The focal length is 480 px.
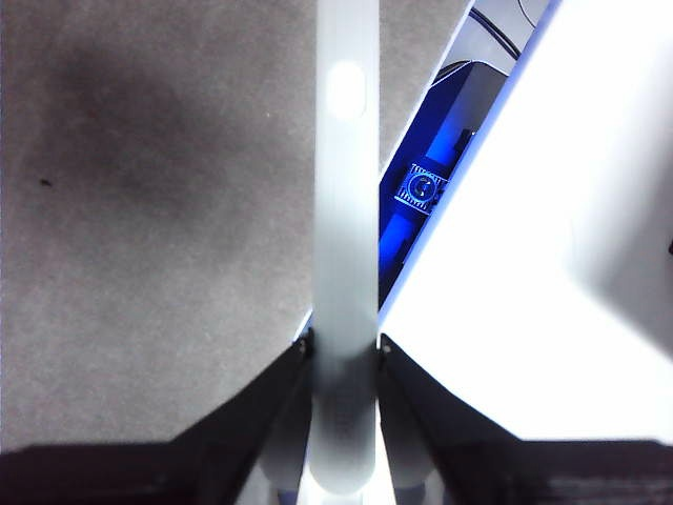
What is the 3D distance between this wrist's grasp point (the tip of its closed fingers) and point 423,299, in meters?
0.147

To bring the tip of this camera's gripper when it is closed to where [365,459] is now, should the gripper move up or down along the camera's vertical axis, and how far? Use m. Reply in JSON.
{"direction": "down", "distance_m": 0.023}

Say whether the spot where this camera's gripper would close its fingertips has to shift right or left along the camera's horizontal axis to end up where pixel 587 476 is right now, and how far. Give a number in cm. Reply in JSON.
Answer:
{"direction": "right", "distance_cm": 2.7}

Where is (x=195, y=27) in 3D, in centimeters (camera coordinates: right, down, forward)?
(-7.6, -11.5, 24.5)

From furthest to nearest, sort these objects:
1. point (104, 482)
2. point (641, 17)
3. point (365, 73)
point (641, 17), point (365, 73), point (104, 482)

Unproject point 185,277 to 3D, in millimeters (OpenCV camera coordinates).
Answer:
(-87, 13, 261)

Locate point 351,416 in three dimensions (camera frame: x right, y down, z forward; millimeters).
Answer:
(2, 40, 116)

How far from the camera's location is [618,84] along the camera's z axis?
26.9cm

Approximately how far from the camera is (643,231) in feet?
0.918

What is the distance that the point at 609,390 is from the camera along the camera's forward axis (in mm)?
289

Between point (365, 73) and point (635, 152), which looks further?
point (635, 152)

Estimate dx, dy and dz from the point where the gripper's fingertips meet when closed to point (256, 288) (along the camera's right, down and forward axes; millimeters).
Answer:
(-49, -7, 132)

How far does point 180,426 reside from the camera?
0.889 ft

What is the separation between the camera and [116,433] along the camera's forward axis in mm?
268

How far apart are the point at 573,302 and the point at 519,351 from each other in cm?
4.3

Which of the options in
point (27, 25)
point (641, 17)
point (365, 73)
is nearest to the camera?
point (365, 73)

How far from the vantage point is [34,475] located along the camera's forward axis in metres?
0.053

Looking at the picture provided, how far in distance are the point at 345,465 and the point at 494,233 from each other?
0.190m

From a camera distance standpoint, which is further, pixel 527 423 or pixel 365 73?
pixel 527 423

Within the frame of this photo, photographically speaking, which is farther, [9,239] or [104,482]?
[9,239]

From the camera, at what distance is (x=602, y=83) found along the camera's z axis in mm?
268

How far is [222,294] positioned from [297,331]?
0.047m

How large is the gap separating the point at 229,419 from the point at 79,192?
211 mm

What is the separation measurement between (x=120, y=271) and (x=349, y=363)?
18.7 centimetres

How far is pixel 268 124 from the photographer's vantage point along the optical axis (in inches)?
10.02

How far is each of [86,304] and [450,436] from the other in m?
0.237

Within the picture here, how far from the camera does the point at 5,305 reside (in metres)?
0.254
